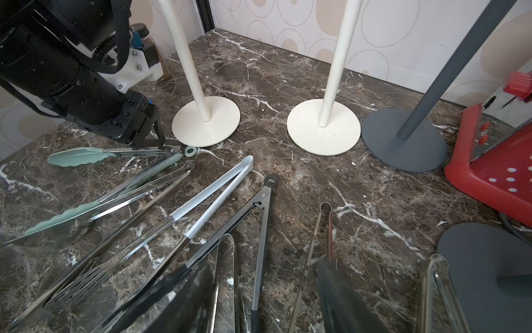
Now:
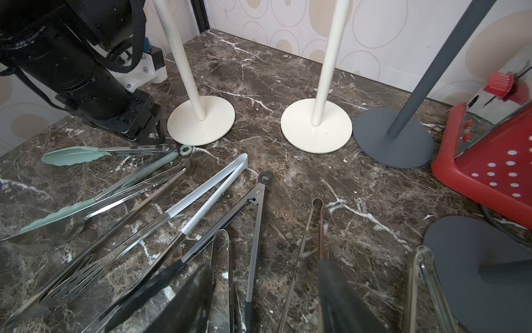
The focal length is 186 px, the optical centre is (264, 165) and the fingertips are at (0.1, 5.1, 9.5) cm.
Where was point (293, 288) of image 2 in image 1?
[300, 296]
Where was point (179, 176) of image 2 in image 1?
[183, 178]
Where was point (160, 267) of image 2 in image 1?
[164, 271]
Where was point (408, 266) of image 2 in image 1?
[420, 275]
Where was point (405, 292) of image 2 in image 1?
[418, 303]
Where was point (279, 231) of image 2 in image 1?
[285, 236]
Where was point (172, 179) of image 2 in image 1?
[177, 181]
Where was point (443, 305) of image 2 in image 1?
[459, 317]
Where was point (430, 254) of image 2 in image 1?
[445, 263]
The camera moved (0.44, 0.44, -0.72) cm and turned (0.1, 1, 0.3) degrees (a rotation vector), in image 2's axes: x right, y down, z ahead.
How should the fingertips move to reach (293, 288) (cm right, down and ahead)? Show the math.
Match in image 1: (300, 296)
Lens distortion: small
Without the rotation = (300, 296) rotated by (-0.1, -1, -0.3) degrees = (297, 296)
Parallax in y = 296 - 288 = 8 px, too small to triangulate
Depth by eye ≈ 23.1 cm
Right of the camera ≈ 3.5 cm
Down from the camera ≈ 14.3 cm
From the fingertips = (right, down, depth) - fingertips = (3.5, 14.3, 23.1) - (0.1, 5.1, 9.5) = (3.4, 9.2, 13.6) cm
If I closed now, would that point be between the fingertips? no
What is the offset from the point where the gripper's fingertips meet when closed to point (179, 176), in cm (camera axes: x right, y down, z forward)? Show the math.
Match in image 1: (183, 178)
Lens distortion: small
Without the rotation = (183, 178) rotated by (-0.1, -1, -0.3) degrees = (179, 179)
Parallax in y = 179 - 176 = 3 px, too small to triangulate
Depth by eye ≈ 30.9 cm
Right of the camera = (x - centre x) × depth / focal length = (179 - 264) × 30.9 / 186 = -14.1 cm
Down from the camera = (y - centre y) × depth / focal length = (176 - 165) × 30.9 / 186 = 1.8 cm
From the fingertips = (right, down, depth) - fingertips = (-14.1, 1.8, 30.9) - (0.1, 5.1, 9.5) = (-14.2, -3.3, 21.4) cm
If I closed now, would that point be between the fingertips? no
